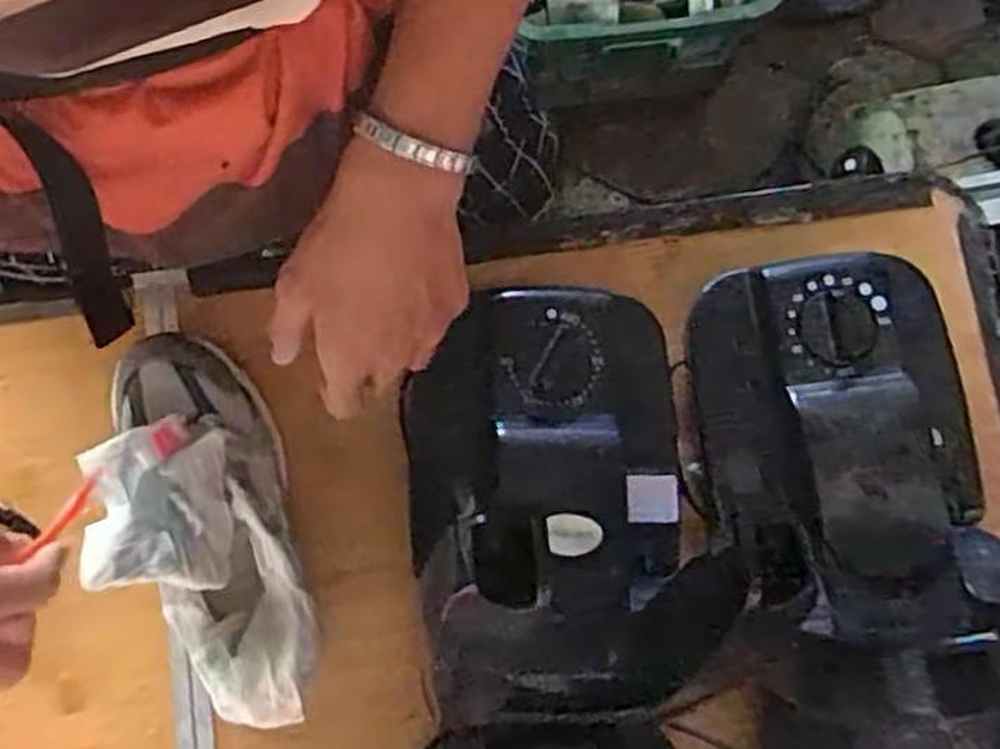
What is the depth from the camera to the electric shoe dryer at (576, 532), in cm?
56.8
